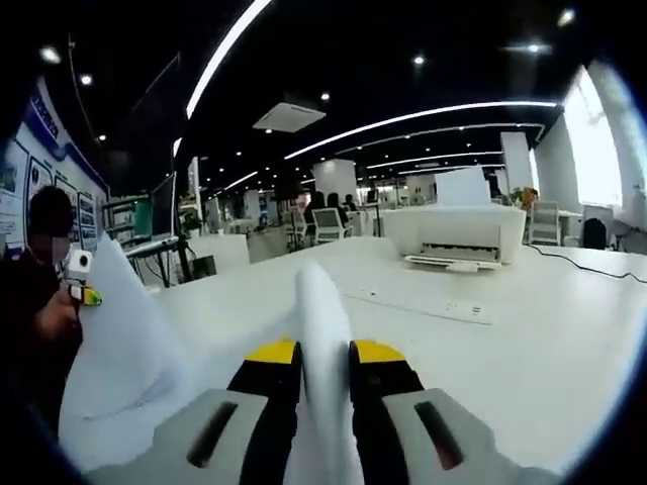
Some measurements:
- the spot at (389, 184) depth: 5.30 metres.
- straight-line distance the spot at (427, 91) to the spot at (389, 184): 2.92 metres.
- the spot at (334, 178) camera distance: 5.28 metres.
- camera depth of the spot at (247, 196): 5.15 metres.
